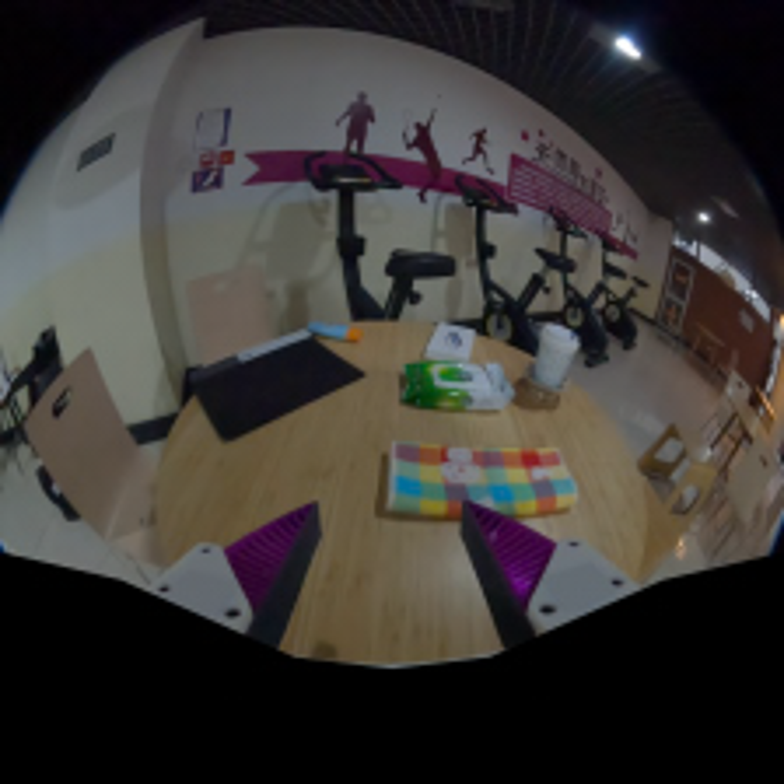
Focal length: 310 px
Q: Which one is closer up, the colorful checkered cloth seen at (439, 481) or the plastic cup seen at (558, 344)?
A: the colorful checkered cloth
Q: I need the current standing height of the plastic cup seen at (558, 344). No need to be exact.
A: 0.16 meters
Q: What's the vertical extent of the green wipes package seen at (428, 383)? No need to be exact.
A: 0.05 meters
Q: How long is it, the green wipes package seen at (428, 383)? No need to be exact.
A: 0.20 meters
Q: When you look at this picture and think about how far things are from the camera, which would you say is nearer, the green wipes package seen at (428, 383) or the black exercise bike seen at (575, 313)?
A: the green wipes package
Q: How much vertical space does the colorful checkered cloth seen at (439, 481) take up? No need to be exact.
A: 0.03 meters
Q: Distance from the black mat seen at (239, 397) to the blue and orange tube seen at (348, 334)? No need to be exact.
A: 0.33 meters
